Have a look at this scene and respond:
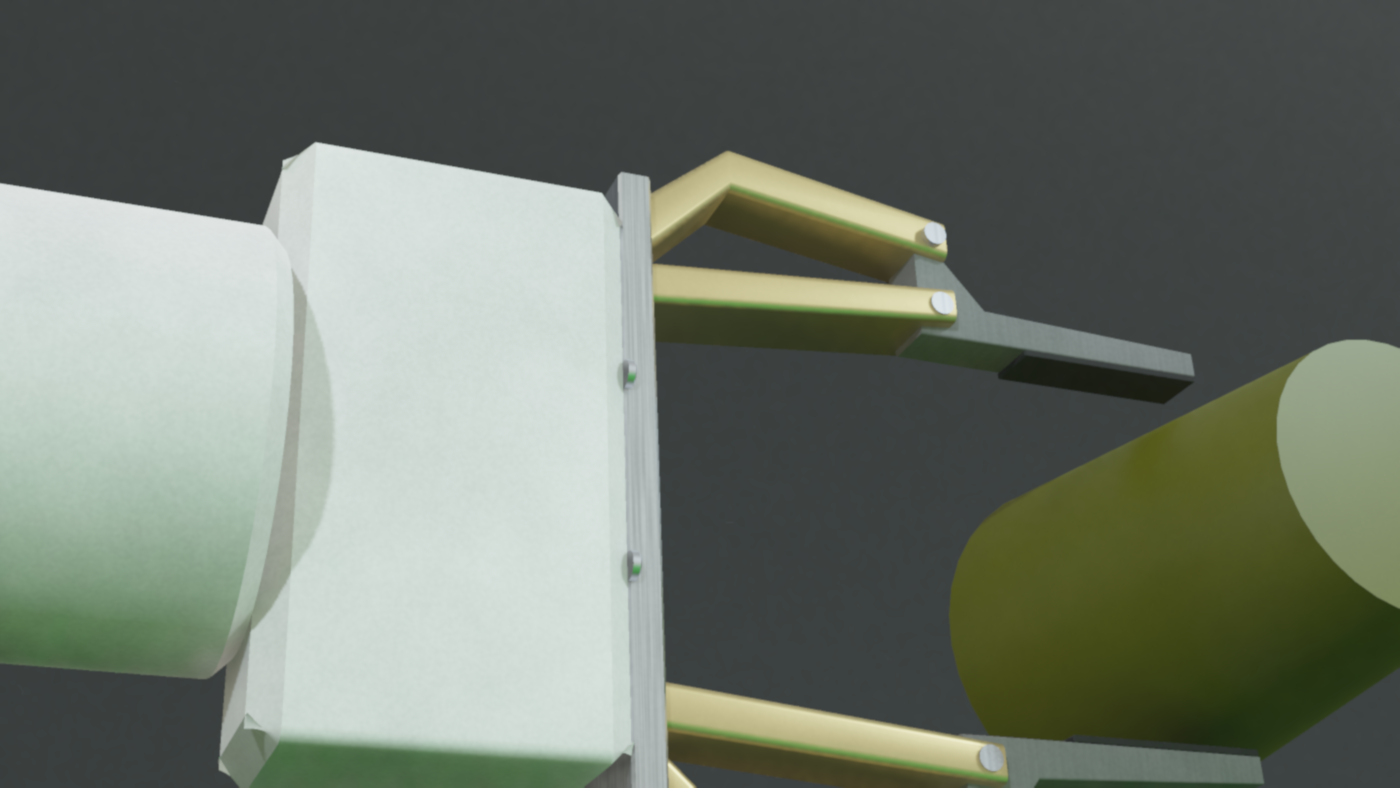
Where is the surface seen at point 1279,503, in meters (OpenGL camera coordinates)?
(0.096, -0.018, -0.316)

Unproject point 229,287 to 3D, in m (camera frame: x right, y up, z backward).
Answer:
(-0.067, 0.015, -0.273)

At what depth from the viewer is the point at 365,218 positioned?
308 millimetres

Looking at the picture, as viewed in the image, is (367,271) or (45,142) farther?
(45,142)

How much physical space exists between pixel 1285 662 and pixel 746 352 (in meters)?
0.768

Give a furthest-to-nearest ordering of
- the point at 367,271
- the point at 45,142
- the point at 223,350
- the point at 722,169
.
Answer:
1. the point at 45,142
2. the point at 722,169
3. the point at 367,271
4. the point at 223,350

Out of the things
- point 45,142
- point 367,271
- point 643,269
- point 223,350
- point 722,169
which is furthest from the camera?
point 45,142

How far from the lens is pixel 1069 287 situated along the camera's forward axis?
1323 mm

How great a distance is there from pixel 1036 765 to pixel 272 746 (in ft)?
0.423

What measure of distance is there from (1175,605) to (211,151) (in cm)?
83.0

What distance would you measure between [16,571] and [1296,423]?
0.203 meters

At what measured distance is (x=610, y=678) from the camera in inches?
11.39

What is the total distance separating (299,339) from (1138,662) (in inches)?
6.37

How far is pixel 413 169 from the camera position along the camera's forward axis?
1.034 ft

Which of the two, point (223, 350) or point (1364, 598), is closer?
point (223, 350)

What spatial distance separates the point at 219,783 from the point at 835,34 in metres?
1.020

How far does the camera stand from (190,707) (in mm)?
724

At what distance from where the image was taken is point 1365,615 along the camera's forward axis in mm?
316

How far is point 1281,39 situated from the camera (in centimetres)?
204.3

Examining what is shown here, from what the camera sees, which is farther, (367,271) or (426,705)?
(367,271)

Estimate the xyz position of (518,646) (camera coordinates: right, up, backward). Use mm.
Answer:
(-27, -38, -286)

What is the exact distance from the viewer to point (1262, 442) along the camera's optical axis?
321 millimetres

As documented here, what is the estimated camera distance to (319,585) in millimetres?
278
